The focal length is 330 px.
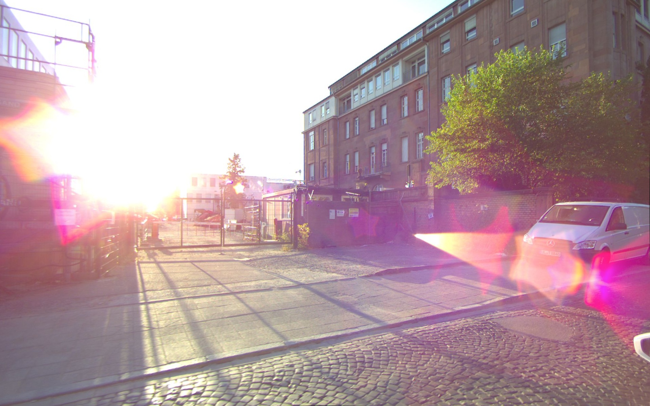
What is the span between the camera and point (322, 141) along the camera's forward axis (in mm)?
48472

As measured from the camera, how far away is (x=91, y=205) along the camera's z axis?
305 inches

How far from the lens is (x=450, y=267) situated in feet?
30.5

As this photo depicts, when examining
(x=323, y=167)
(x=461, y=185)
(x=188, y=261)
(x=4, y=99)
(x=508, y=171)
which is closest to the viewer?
(x=4, y=99)

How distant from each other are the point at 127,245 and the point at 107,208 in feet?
12.4

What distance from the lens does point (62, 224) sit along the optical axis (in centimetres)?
647

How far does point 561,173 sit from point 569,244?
482 cm

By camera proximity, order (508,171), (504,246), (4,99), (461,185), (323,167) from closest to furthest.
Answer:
(4,99)
(504,246)
(508,171)
(461,185)
(323,167)

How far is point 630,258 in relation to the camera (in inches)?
394

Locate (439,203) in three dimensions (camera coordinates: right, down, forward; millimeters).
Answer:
(5430, -99, 16076)

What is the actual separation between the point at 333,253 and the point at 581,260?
777 cm

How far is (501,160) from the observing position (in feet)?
47.6

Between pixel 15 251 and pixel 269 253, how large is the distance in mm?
8309

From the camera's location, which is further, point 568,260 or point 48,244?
point 568,260

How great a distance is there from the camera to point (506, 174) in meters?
14.3

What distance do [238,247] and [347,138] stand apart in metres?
30.4

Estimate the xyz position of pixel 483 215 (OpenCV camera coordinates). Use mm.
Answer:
(6065, 383, 12926)

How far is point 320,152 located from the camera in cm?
4845

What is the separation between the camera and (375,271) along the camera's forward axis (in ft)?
29.6

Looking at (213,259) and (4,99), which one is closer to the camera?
(4,99)

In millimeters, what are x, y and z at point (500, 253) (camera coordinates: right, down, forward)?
(6085, 1624, 11696)

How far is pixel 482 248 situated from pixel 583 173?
14.5ft

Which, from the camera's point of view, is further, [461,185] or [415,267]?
[461,185]
